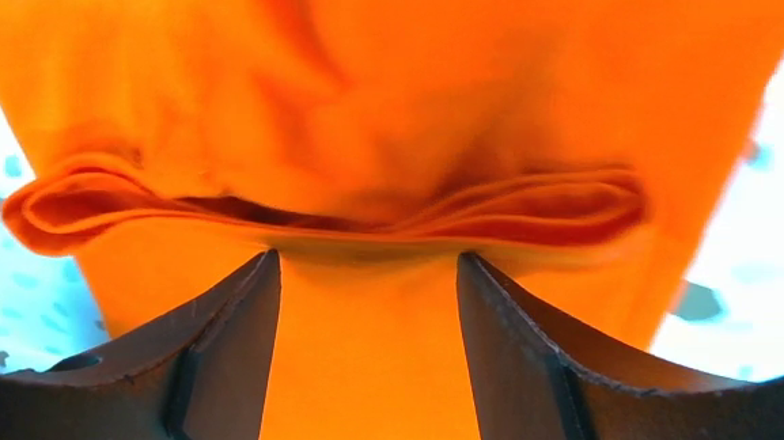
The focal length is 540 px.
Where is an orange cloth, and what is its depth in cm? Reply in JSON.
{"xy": [375, 71], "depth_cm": 14.2}
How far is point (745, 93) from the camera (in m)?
0.122
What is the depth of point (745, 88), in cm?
12.2
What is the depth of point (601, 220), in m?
0.140
